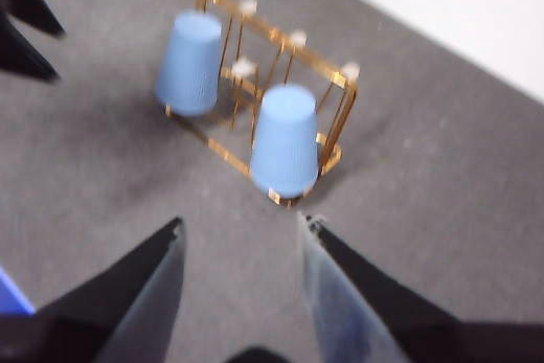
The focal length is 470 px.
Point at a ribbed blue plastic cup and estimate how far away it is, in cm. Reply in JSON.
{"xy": [185, 87], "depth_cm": 54.9}
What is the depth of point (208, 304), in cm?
48.7
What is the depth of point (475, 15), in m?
0.794
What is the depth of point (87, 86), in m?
0.652
